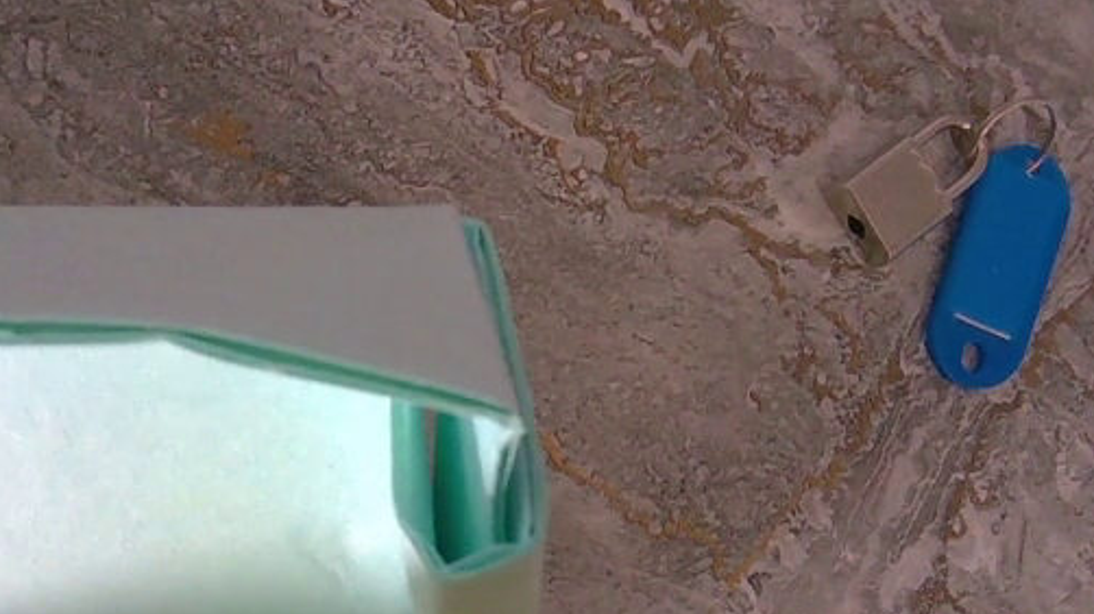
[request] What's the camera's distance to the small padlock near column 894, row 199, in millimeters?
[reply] Around 155 mm.
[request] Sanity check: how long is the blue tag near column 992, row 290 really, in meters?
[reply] About 0.049 m, I think.
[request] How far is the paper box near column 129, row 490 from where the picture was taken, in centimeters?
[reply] Approximately 11.6 cm.
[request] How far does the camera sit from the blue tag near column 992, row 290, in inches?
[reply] Approximately 6.5 in.
